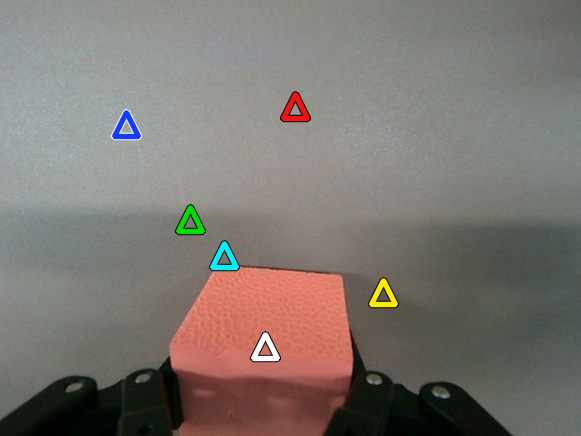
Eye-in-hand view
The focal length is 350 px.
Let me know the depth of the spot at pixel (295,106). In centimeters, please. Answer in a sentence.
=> The spot at pixel (295,106) is at a depth of 16.8 cm.
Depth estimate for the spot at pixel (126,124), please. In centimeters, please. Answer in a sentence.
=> Judging by eye, the spot at pixel (126,124) is 17.0 cm from the camera.
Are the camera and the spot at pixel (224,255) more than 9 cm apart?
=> yes
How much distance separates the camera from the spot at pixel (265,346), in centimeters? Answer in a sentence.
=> The spot at pixel (265,346) appears at a camera distance of 11.6 cm.
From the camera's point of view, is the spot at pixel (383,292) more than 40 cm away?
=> no
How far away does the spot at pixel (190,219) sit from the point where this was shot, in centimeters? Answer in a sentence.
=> The range from the camera to the spot at pixel (190,219) is 17.4 cm.
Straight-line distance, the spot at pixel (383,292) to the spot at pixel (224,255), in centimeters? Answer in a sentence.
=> In the real scene, the spot at pixel (383,292) and the spot at pixel (224,255) are separated by 8.2 cm, point to point.
